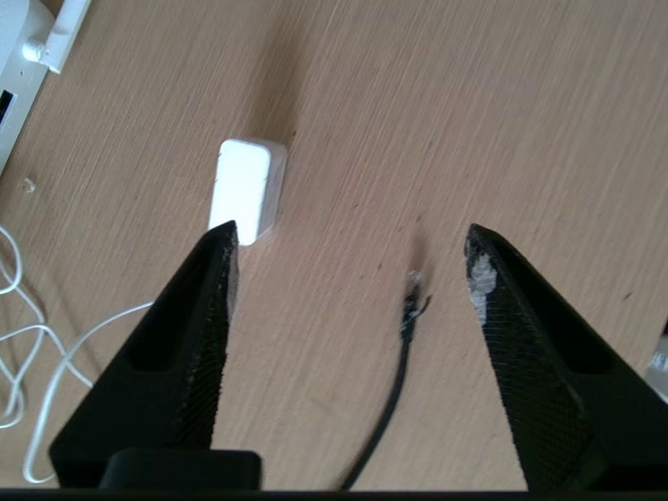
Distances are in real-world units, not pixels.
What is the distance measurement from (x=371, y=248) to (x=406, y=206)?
0.109 ft

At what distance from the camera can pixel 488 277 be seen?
4.12 inches

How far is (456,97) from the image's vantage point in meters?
0.281

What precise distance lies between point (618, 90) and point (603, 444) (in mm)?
284

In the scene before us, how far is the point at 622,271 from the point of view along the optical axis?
0.277m

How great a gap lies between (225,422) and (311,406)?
0.055 m

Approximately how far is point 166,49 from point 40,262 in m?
0.163

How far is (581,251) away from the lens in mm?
276

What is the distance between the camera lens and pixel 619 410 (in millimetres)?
69

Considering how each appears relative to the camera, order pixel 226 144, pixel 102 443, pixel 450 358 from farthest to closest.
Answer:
pixel 450 358 > pixel 226 144 > pixel 102 443

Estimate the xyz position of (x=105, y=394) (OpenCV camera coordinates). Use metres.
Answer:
(-0.035, 0.022, 0.066)

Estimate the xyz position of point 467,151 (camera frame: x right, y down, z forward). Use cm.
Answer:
(8.1, -6.1, 27.9)

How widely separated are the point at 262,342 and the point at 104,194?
0.141 meters

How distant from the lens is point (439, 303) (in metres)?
0.275

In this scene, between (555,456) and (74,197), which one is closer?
(555,456)

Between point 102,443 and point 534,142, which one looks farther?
point 534,142

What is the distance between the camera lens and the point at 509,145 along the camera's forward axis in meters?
0.279

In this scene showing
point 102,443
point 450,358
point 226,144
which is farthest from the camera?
point 450,358

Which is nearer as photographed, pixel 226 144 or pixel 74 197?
pixel 226 144

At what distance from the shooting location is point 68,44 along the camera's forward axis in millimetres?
280

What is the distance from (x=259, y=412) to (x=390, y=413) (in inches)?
3.14

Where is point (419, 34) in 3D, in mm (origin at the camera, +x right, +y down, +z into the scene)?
(53, -135, 283)

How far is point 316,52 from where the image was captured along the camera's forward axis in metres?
0.285
